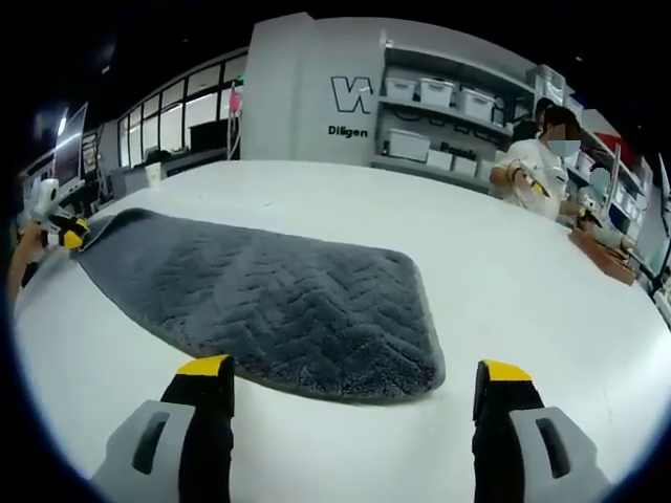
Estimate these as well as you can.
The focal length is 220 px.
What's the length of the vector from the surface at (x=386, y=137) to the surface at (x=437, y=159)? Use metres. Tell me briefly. Around 0.57 m.
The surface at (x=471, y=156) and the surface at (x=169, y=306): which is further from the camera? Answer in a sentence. The surface at (x=471, y=156) sits farther back.
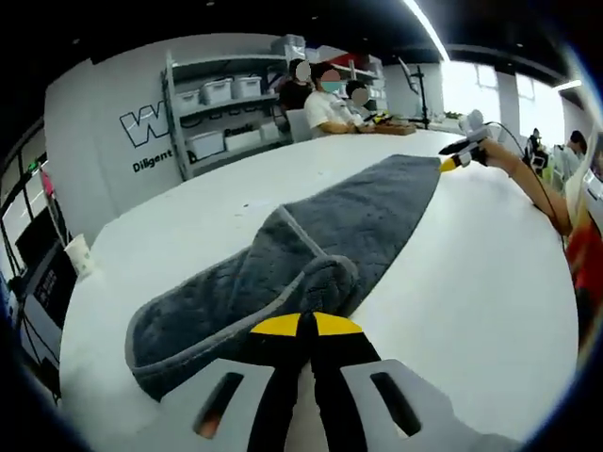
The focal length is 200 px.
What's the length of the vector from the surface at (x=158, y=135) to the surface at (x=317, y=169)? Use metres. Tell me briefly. Around 2.32 m.
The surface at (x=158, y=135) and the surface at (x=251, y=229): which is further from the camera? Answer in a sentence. The surface at (x=158, y=135) sits farther back.
